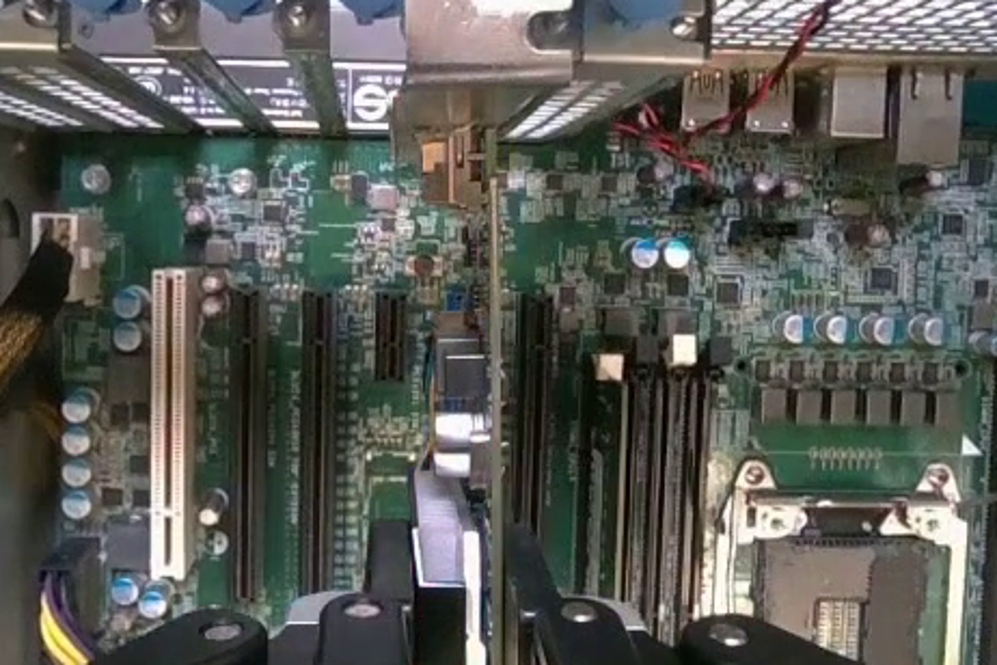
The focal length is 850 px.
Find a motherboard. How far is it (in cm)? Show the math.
Pixel: (760, 346)
Edges: (68, 398), (996, 404)
Span in the image = √((996 - 68)² + (404 - 398)²) = 928 px
Actual span ≈ 27.2 cm
Depth = focal length × actual span / span in the image = 850 × 27.2 / 928 = 24.9 cm
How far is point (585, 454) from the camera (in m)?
0.248
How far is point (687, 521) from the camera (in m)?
0.247
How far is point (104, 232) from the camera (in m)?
0.243
